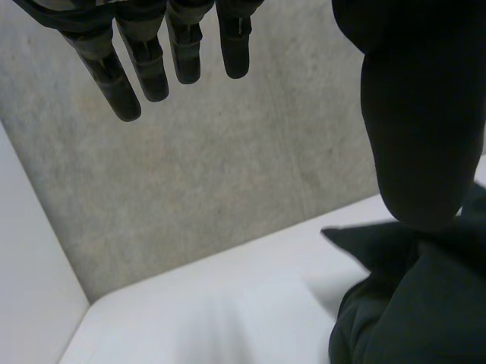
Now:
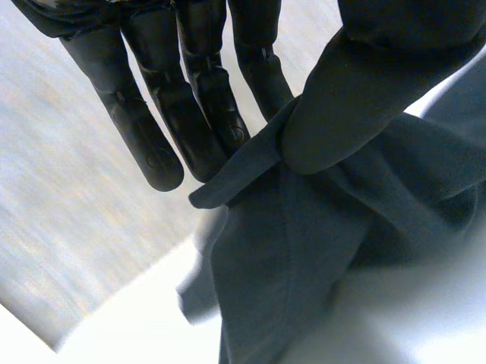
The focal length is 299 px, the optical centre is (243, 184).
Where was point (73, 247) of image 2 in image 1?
[132, 222]
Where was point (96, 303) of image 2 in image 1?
[133, 274]
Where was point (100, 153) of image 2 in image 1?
[181, 151]
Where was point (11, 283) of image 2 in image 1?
[74, 235]
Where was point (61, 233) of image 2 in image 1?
[126, 207]
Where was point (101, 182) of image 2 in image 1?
[173, 175]
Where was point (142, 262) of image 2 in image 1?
[182, 252]
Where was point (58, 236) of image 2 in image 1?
[123, 209]
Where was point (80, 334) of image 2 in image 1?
[114, 296]
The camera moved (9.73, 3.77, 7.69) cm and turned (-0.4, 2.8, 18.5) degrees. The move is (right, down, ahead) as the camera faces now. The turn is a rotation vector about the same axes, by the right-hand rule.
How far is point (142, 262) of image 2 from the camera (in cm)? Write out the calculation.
Match in image 1: (182, 252)
Lens distortion: small
Corrected for the turn = (182, 252) rotated by (0.4, -2.8, -18.5) degrees = (192, 269)
Parallax in x = 192 − 142 = 50 px
Pixels from centre = 192 − 243 = -51 px
Depth = (focal length × move right − pixels from centre × move ahead) ÷ parallax = (299 × 9.73 − (-51) × 7.69) ÷ 50 = (2909.27 − (-392.19)) ÷ 50 = 3301.46 ÷ 50 = 66.0 cm
